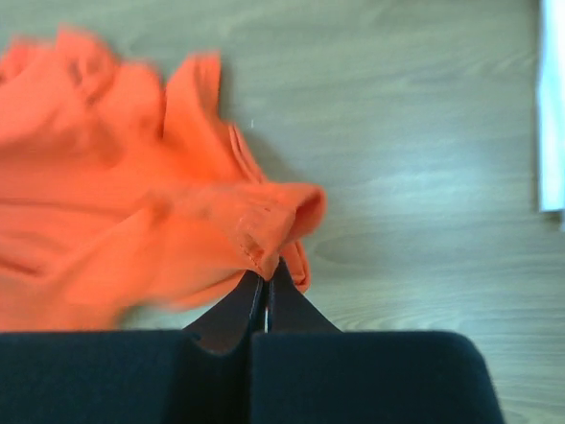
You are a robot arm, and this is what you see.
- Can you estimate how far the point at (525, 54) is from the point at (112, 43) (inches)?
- About 15.0 in.
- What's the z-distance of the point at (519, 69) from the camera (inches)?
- About 12.0 in.
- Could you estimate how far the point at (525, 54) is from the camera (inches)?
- About 11.9 in.
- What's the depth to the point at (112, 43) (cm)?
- About 38.3 cm.
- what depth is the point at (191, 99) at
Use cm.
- About 32.9 cm.
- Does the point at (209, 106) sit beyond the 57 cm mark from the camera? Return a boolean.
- False
